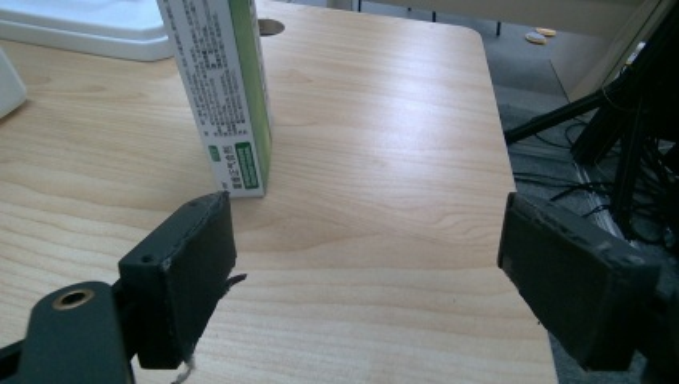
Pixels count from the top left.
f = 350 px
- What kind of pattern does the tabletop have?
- light wood grain
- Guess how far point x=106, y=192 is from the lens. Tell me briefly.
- Maybe 21.1 centimetres.
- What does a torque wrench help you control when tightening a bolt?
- how much twisting force is applied
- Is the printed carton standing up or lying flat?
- standing upright
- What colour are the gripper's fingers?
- black
